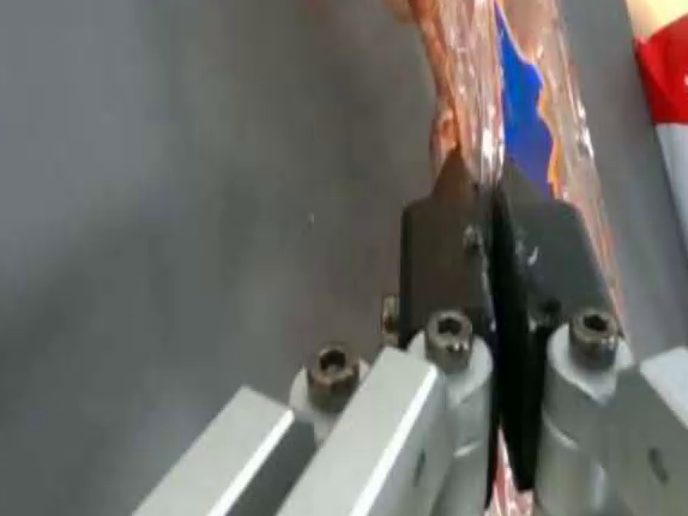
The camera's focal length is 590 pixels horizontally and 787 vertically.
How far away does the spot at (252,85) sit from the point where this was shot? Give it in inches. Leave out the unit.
6.4
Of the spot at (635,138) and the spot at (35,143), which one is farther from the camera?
spot at (635,138)
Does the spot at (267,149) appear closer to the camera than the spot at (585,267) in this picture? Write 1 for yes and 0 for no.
0
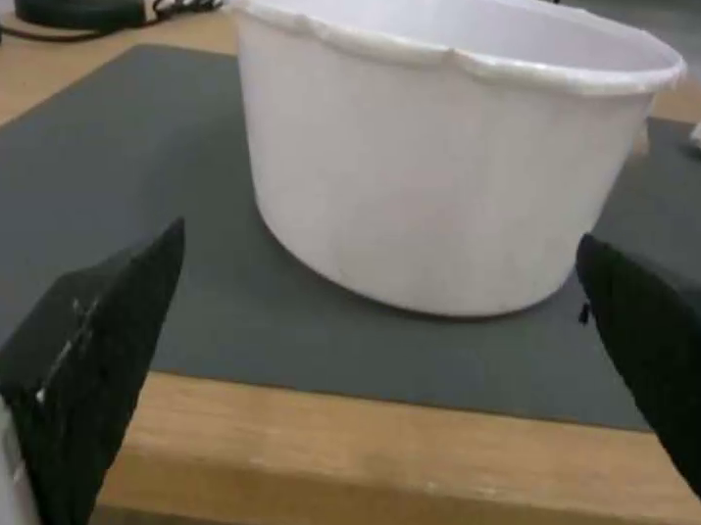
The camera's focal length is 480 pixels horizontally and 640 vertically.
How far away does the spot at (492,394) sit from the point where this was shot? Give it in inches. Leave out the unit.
7.5
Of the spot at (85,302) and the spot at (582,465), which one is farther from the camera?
spot at (582,465)
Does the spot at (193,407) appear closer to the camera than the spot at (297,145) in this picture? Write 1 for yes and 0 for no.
1
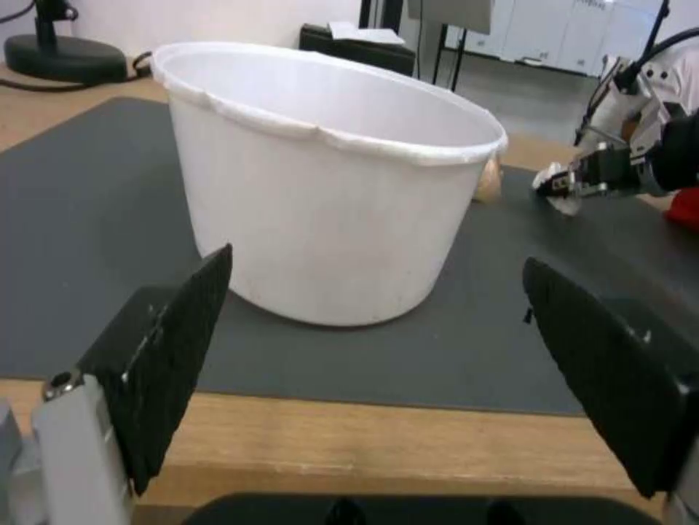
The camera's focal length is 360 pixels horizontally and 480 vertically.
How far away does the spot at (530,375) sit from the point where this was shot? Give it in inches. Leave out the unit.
8.5
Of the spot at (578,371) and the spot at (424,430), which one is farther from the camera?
spot at (424,430)
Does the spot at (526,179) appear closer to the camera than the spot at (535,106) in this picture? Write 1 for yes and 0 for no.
1
